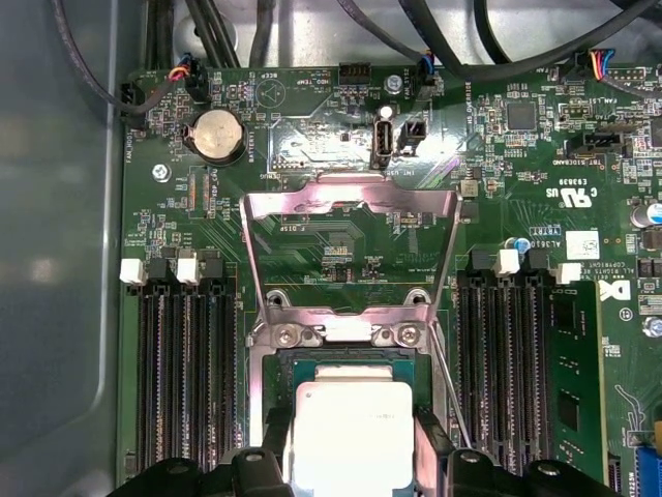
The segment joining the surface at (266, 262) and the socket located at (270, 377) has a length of 4.5 centimeters.
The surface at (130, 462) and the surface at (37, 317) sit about 7.1 centimeters from each other.
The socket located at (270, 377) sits 15.9 centimeters from the camera.
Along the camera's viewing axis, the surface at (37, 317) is 12.2 centimeters out.
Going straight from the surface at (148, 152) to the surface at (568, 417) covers 18.7 centimeters.
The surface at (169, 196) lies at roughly 16.6 centimeters from the camera.
